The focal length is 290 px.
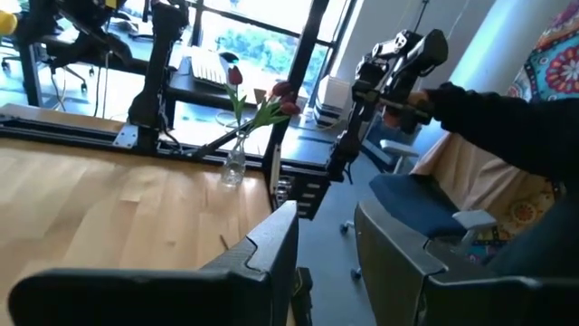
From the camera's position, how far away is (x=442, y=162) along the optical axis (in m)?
2.09

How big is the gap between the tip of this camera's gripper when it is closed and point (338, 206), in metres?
2.79

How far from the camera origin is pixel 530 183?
168.4 cm

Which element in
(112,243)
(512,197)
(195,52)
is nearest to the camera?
(112,243)

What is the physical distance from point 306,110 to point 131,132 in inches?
119.51

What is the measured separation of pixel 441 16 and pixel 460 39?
31.1cm

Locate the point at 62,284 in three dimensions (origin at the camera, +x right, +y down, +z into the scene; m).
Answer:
(-0.028, 0.014, 0.035)

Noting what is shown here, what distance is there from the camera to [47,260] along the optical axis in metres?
0.52

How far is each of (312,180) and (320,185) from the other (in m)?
0.04

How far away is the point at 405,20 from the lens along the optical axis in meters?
3.23

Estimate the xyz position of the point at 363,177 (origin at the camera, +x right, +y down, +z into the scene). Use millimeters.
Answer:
(833, 138, 3446)

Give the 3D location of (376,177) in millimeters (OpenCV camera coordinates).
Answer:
(587, 75, 2039)

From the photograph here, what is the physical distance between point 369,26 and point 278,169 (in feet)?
9.71

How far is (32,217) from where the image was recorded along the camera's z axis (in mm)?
578

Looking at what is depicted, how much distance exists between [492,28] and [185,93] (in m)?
3.03

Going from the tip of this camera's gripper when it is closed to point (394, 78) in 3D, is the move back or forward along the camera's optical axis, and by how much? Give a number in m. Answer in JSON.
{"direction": "forward", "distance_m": 0.524}

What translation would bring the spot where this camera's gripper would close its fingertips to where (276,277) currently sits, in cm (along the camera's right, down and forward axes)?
(-1.4, 0.7, -4.2)

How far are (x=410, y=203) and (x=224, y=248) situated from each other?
59.84 inches

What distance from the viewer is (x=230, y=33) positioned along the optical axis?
338.6 centimetres

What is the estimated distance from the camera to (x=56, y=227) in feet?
1.89

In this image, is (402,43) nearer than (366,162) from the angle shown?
Yes

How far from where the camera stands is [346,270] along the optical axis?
2.21 m

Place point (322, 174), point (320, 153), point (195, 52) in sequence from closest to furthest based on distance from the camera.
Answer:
point (322, 174) → point (195, 52) → point (320, 153)

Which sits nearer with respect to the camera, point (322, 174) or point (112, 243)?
point (112, 243)

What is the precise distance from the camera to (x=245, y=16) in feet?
10.88

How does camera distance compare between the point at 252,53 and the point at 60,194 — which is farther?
the point at 252,53

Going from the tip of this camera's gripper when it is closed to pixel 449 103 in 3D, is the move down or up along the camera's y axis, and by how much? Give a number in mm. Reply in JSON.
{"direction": "up", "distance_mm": 151}
